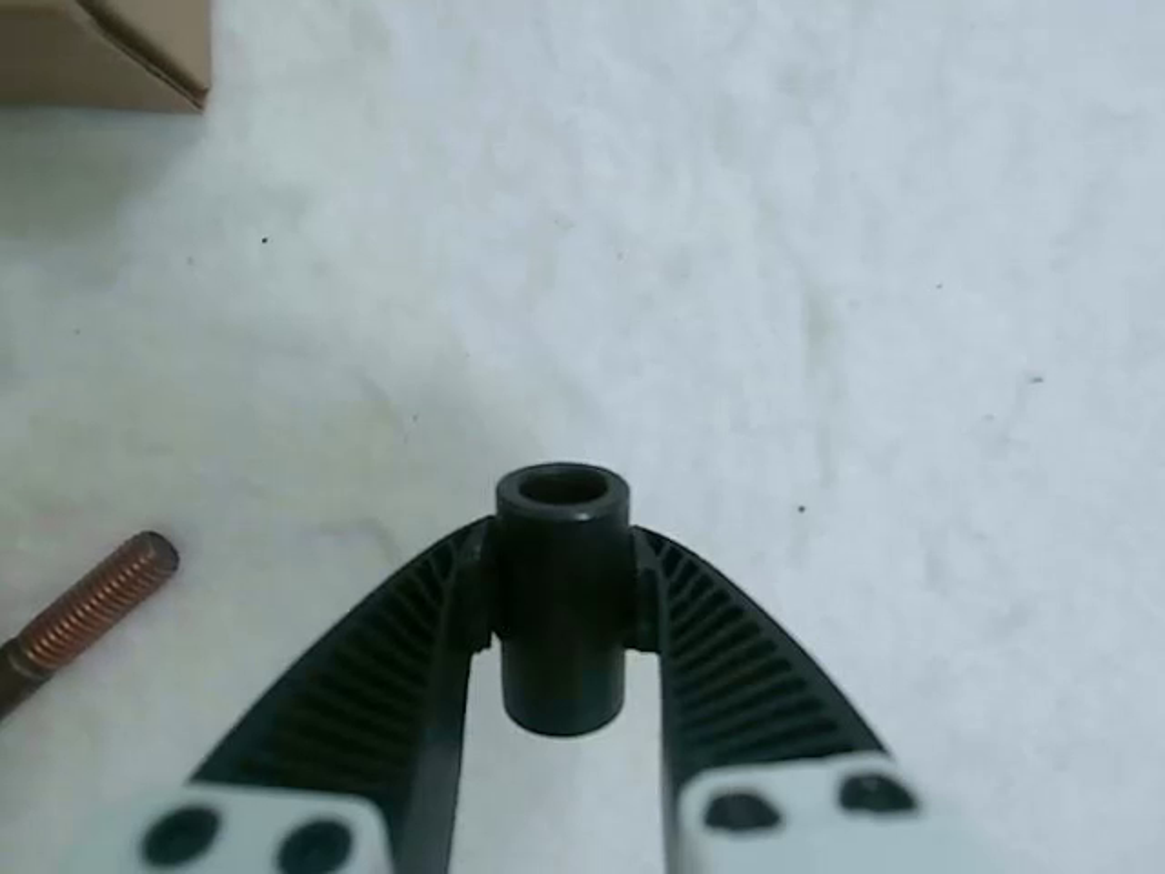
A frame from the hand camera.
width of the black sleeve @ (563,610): 2.1 centimeters
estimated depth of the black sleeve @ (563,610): 11.6 centimeters
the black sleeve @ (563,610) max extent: 4.1 centimeters
